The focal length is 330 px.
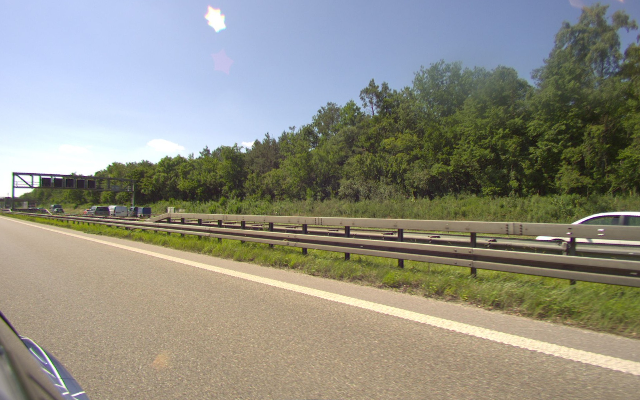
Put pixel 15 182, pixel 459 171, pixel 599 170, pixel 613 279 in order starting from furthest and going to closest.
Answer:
1. pixel 15 182
2. pixel 459 171
3. pixel 599 170
4. pixel 613 279

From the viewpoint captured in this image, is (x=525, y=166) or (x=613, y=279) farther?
(x=525, y=166)

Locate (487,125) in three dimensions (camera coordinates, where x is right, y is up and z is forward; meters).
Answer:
(15.35, 6.34, 29.53)

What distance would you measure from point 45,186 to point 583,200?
279ft

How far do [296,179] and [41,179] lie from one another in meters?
54.1

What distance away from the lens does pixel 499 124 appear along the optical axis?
29.6 meters

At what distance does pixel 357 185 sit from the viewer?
42668 millimetres

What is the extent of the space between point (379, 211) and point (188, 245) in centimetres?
2462

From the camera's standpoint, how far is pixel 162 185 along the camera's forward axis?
7482 centimetres

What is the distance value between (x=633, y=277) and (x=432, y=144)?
33.6 meters

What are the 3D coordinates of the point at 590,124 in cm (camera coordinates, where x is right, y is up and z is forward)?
(2089, 550, 2524)

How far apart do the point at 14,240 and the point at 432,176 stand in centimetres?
3157

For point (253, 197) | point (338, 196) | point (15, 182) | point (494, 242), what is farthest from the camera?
point (15, 182)

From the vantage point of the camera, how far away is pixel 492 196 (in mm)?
28797

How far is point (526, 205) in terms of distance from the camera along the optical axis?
25714 millimetres

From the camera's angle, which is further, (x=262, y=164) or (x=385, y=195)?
(x=262, y=164)

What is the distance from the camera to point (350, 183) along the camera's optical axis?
38776 millimetres

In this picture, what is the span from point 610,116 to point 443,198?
45.2ft

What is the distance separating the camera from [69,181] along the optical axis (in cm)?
6949

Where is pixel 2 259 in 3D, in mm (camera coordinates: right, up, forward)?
(-8742, -1658, 9306)

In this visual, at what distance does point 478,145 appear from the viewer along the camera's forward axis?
32.1 meters

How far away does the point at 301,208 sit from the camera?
136 feet

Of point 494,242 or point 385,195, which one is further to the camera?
point 385,195
